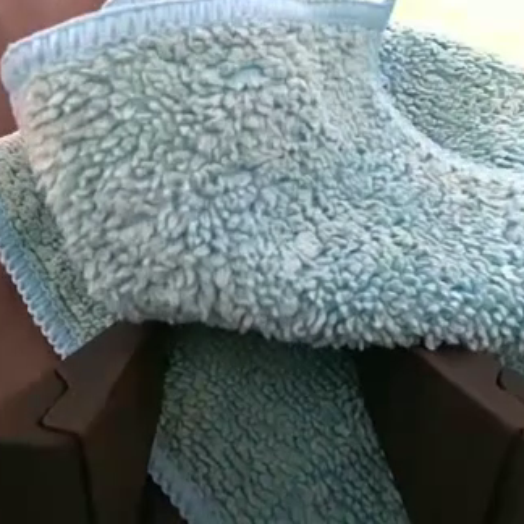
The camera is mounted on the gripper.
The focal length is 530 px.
Query: Work out how much the end effector should move sideways and vertically to point at the turquoise towel seen at (346,165). Answer in cm. A rough figure will do.
Result: 1 cm right, then 3 cm up
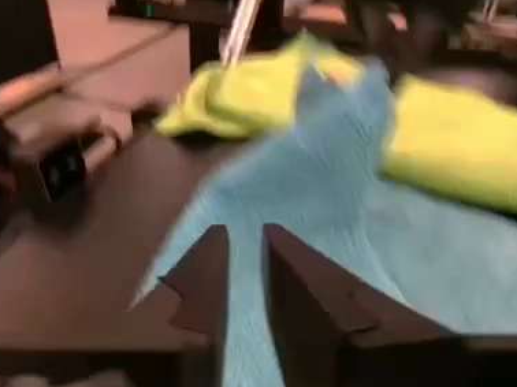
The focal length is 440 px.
Query: Work out how much the end effector should move sideways and vertically to point at the turquoise towel seen at (479,268). Answer in cm. A rough figure will do.
Result: 15 cm right, then 9 cm down
